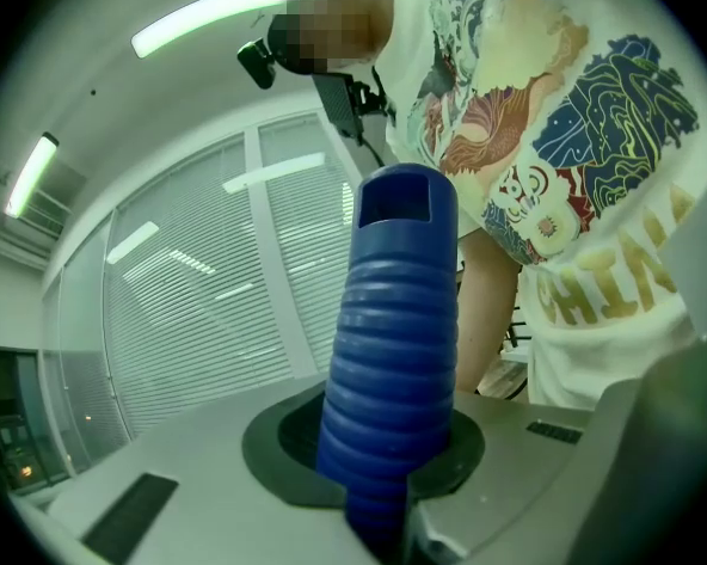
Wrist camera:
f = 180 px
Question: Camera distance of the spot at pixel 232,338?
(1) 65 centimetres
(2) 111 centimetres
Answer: (1) 65 centimetres

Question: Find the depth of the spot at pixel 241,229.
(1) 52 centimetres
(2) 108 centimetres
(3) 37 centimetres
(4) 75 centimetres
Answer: (4) 75 centimetres

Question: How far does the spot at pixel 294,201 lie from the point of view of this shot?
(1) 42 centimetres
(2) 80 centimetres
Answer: (2) 80 centimetres

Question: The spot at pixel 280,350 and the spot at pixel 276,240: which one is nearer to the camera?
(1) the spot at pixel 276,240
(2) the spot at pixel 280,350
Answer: (2) the spot at pixel 280,350

